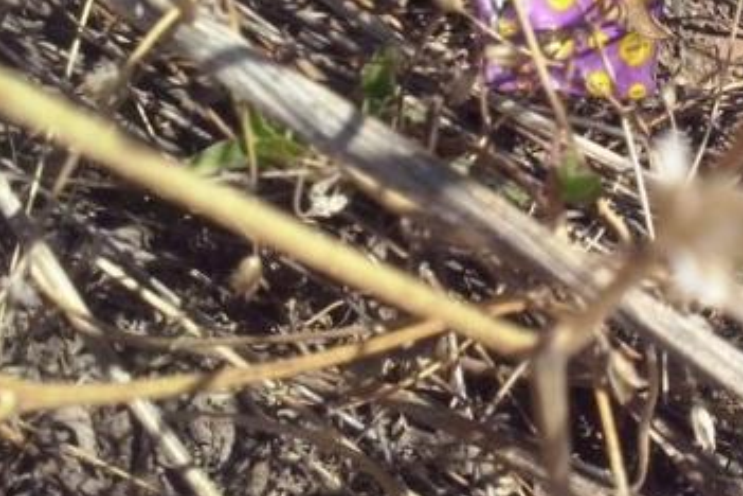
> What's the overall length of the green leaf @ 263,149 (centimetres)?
3.8cm
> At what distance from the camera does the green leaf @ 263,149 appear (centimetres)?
69.0cm
